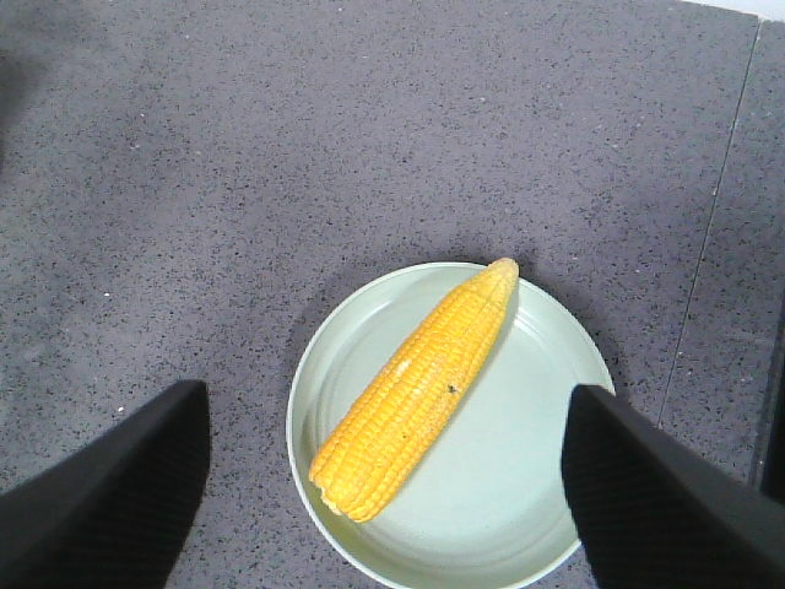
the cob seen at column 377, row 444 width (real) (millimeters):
47
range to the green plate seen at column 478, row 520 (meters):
0.35
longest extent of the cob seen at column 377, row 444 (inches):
7
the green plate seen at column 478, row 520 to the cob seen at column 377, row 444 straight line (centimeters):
8
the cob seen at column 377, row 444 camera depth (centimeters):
34
